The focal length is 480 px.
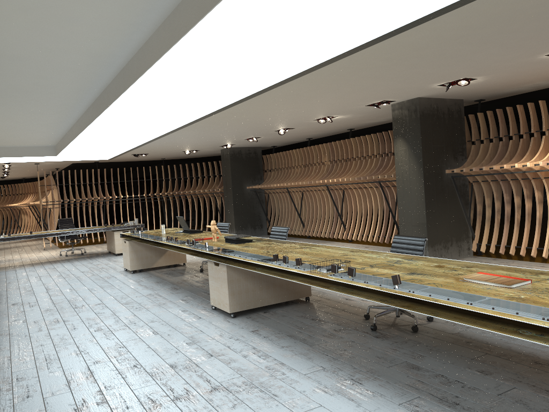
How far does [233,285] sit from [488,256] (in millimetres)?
5118

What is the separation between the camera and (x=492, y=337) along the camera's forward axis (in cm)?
418

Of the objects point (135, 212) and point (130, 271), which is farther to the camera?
point (135, 212)

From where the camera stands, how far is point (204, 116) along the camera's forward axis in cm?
679

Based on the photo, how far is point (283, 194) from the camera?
14.2m

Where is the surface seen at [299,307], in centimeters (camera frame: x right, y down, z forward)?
(31, 131, 571)

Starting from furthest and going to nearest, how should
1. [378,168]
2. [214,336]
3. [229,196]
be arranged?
[229,196]
[378,168]
[214,336]

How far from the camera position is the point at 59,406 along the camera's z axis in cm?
339

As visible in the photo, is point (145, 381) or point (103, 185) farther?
point (103, 185)

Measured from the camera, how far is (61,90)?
5615 mm

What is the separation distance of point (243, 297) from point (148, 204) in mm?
19837

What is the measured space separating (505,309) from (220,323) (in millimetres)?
3462

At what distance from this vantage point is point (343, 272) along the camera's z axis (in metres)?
3.72

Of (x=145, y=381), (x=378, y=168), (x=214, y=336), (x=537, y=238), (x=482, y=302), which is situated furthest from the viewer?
(x=378, y=168)

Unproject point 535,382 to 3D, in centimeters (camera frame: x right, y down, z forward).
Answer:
(178, 126, 324)

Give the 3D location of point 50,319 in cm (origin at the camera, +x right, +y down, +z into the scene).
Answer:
(-281, 153, 597)

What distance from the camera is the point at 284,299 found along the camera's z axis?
5.78 m

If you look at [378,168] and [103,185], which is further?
[103,185]

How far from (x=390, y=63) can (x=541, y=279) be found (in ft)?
10.4

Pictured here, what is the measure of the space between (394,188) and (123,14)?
781 cm

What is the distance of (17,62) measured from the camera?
4385 mm

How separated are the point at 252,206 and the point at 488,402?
11.9 metres

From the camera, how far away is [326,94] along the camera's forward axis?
7017 millimetres
